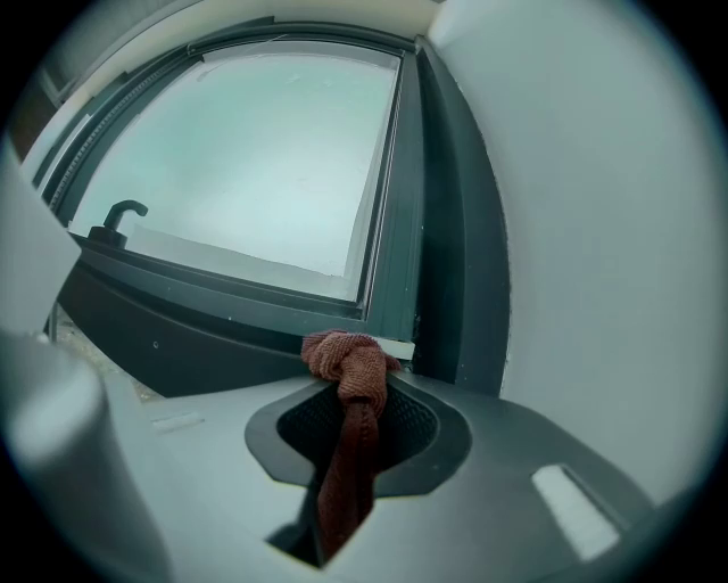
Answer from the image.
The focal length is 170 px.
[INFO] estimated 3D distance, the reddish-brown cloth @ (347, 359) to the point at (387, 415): 39 millimetres
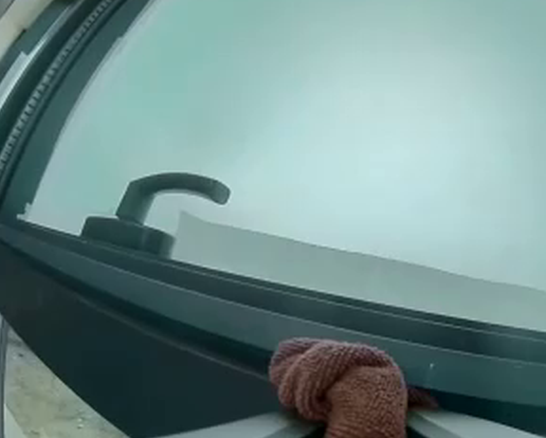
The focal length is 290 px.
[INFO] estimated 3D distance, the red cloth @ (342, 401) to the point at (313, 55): 312 millimetres
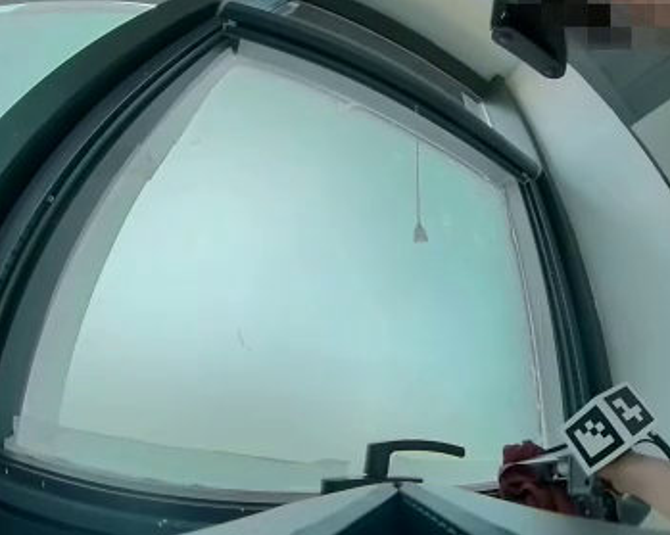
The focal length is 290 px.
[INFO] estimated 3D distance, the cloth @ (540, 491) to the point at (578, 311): 388 millimetres
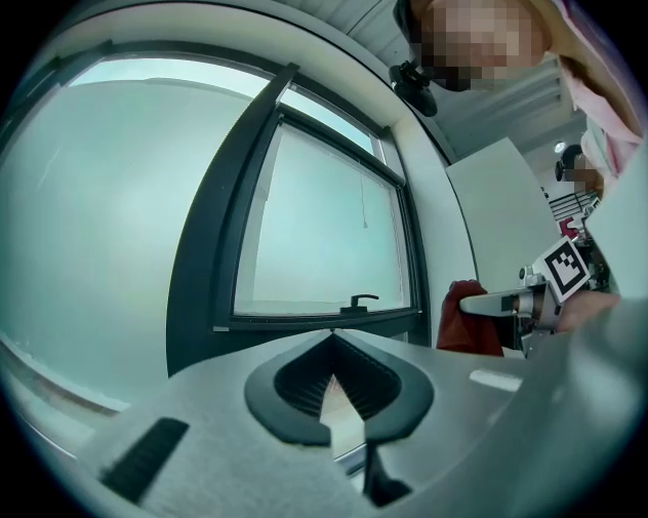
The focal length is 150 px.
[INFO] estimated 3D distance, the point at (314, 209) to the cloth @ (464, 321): 540 millimetres
